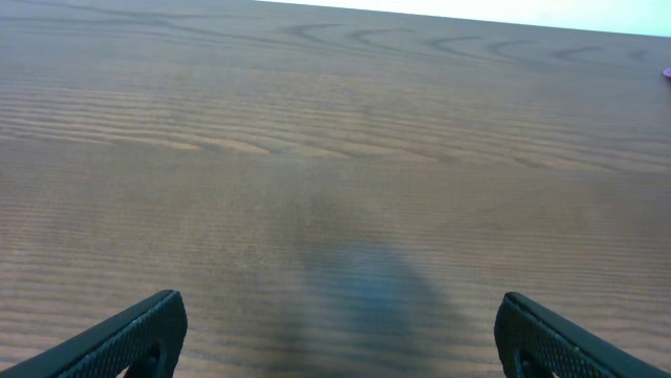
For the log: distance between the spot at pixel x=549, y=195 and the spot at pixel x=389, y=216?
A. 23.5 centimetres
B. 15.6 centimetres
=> B. 15.6 centimetres
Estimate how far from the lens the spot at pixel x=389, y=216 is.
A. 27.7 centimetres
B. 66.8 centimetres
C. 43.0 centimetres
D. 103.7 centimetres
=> A. 27.7 centimetres
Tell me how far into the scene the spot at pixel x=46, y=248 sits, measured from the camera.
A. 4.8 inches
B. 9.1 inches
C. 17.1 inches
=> B. 9.1 inches
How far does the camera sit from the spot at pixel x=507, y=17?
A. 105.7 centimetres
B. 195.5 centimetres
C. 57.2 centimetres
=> C. 57.2 centimetres
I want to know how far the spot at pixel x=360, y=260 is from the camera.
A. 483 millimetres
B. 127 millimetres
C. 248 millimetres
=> C. 248 millimetres
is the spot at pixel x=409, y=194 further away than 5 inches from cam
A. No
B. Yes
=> B. Yes
